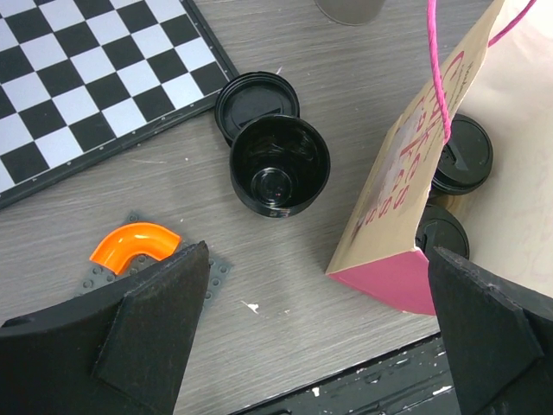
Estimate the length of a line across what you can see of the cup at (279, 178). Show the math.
True size ≈ 9.2 cm
Endpoints: (279, 115), (279, 217)
Apparent size = 217 − 115 = 102 px
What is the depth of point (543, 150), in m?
0.325
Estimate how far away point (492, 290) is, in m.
0.096
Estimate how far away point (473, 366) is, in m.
0.105
